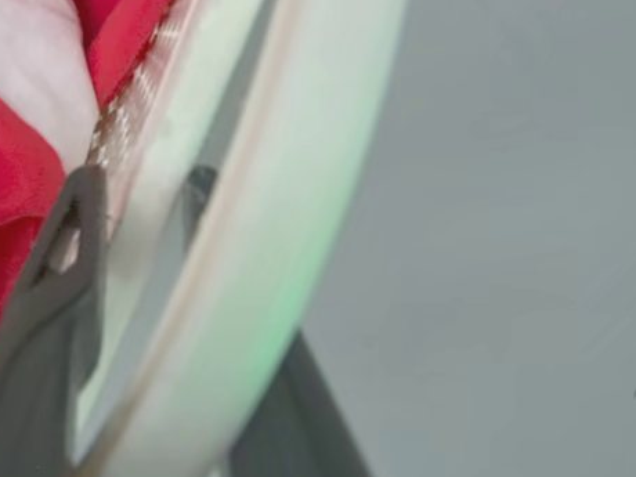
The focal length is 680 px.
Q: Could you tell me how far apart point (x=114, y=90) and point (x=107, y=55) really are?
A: 1.0 centimeters
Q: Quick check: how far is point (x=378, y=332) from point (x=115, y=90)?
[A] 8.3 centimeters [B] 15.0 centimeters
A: [B] 15.0 centimeters
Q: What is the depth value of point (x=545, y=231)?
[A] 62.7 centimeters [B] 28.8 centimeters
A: [B] 28.8 centimeters
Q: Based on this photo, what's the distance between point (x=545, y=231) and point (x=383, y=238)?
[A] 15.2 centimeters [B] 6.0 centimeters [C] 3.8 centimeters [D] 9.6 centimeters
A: [B] 6.0 centimeters
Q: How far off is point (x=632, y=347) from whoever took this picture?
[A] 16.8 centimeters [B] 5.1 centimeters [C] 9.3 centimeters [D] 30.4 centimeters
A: [D] 30.4 centimeters
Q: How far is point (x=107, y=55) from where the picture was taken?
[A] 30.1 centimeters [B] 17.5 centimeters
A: [B] 17.5 centimeters
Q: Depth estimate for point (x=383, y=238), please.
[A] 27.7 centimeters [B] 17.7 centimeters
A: [A] 27.7 centimeters
